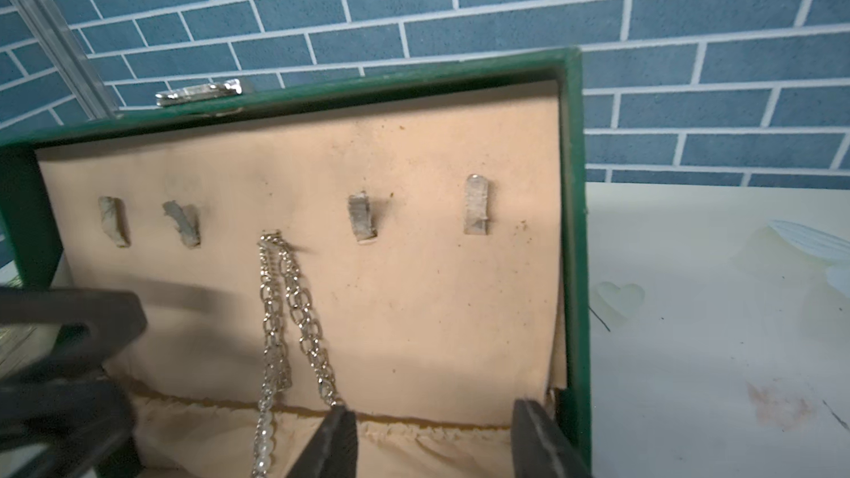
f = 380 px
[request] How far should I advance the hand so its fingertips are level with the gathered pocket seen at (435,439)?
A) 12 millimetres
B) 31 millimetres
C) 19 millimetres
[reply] B
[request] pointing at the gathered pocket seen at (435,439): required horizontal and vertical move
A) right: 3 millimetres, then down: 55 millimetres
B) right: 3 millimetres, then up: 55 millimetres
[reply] A
